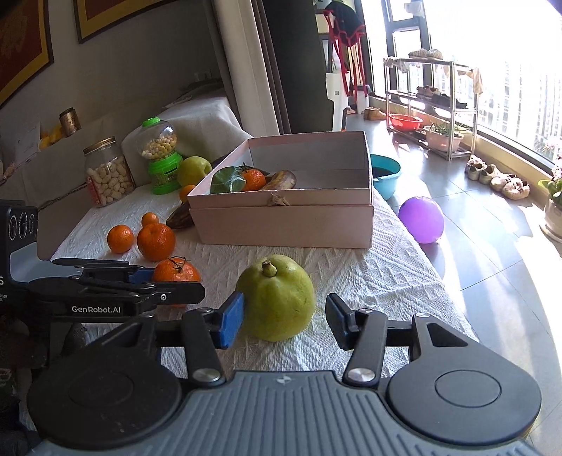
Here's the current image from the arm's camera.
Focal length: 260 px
- range to the open box at [306, 225] (centimeters): 26.2
- the open box at [306, 225]–the green guava at [278, 302] distance (centimeters): 13.3
- the spot at pixel [407, 34] range from camera (centimeters): 193.8
- depth reading for the green guava at [278, 302] (centimeters): 14.0
